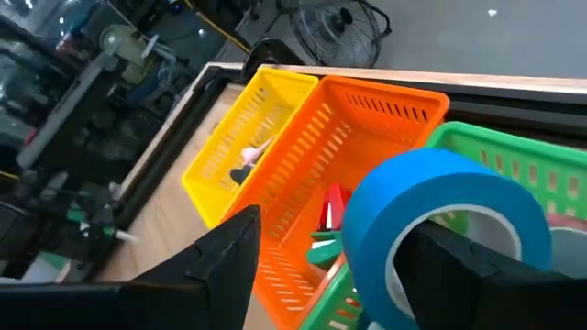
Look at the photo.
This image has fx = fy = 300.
Would lifting the blue tape roll at column 428, row 182 straight up in the picture leave it on the right side of the image?
Answer: Yes.
I want a half-size crop that includes the blue tape roll at column 428, row 182. Which half do I discard, left or right?
Answer: Left.
